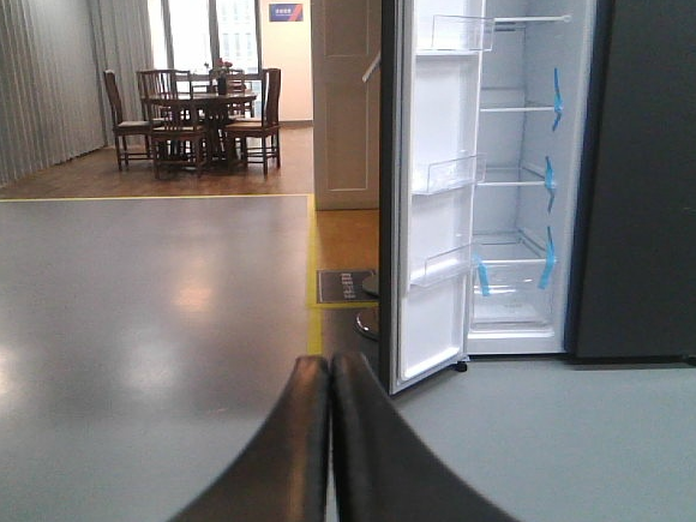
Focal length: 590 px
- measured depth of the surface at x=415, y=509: 2.7in
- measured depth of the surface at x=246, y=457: 3.1in
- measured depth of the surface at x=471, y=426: 68.7in
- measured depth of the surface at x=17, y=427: 69.5in
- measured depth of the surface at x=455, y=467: 61.9in
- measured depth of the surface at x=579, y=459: 62.6in
